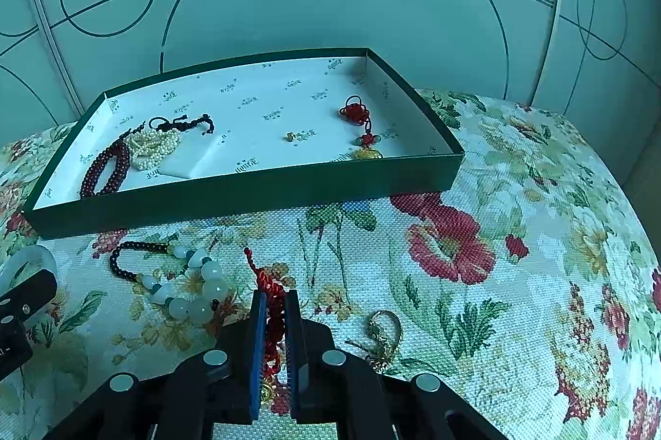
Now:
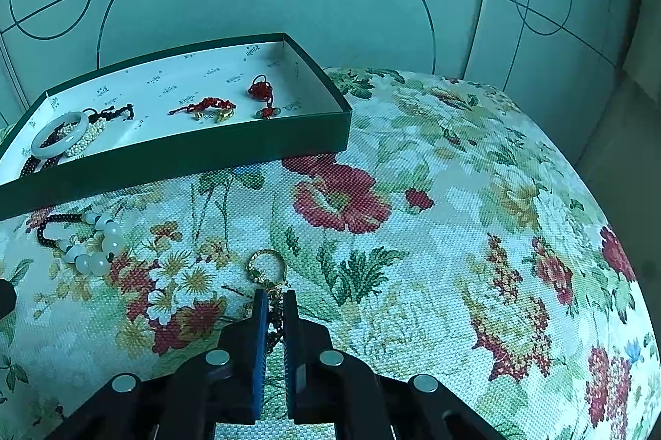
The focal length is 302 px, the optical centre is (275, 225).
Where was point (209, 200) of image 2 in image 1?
[321, 240]
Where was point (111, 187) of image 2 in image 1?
[199, 215]
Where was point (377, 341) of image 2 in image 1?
[485, 393]
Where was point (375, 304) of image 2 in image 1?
[484, 358]
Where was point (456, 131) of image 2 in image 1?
[539, 169]
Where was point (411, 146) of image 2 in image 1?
[504, 186]
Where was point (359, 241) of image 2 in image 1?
[471, 293]
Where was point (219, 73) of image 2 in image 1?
[301, 87]
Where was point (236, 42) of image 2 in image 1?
[317, 54]
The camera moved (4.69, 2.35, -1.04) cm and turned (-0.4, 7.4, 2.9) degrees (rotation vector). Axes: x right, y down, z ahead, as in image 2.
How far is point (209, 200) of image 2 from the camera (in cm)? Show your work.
Same point in image 1: (321, 240)
Lens distortion: small
Corrected for the turn = (321, 240) rotated by (0.4, -7.4, -2.9) degrees = (282, 236)
Parallax in x = 282 - 209 = 73 px
Pixels from centre = 282 - 275 = 7 px
Depth = (focal length · move right - pixels from centre · move ahead) / parallax = (302 · 4.69 - 7 · (-1.04)) / 73 = (1416.38 - (-7.28)) / 73 = 1423.66 / 73 = 19.5 cm
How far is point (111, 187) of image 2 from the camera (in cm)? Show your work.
Same point in image 1: (199, 215)
Lens distortion: too large to triangulate
Depth by eye ≈ 19.7 cm
